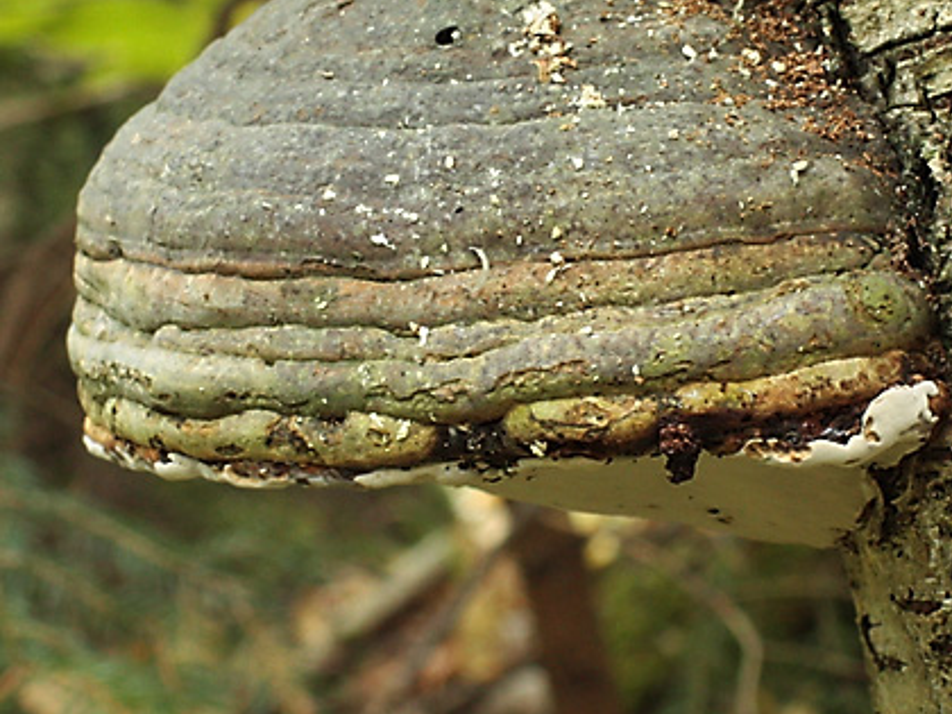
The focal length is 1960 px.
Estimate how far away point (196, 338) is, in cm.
34.2
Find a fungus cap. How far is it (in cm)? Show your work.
Position in the image: (513, 241)
Edge pixels: (78, 227), (901, 255)
Size in the image = sqrt((901 - 78)^2 + (255 - 227)^2) = 823 px
Physical size: about 14.0 cm
Depth = focal length * physical size / size in the image = 1960 * 14.0 / 823 = 33.3 cm
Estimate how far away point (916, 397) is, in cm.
32.3
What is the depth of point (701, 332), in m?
0.317
